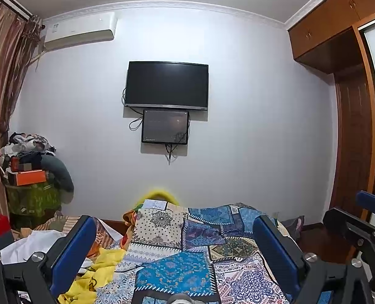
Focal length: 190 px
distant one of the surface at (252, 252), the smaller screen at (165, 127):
The smaller screen at (165, 127)
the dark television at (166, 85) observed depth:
1593 millimetres
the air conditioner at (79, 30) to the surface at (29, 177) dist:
1510 millimetres
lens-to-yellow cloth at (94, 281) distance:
434 millimetres
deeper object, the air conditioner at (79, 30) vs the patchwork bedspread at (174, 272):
The air conditioner
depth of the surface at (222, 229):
895 millimetres
